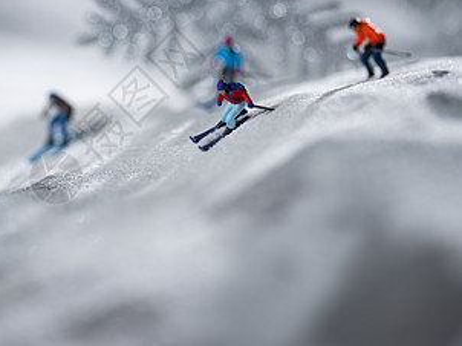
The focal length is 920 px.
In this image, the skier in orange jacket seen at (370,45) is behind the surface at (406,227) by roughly 6.9 cm.
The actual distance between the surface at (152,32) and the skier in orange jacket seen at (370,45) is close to 8.2 cm.
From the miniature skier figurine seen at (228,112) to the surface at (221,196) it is 3.9 cm.
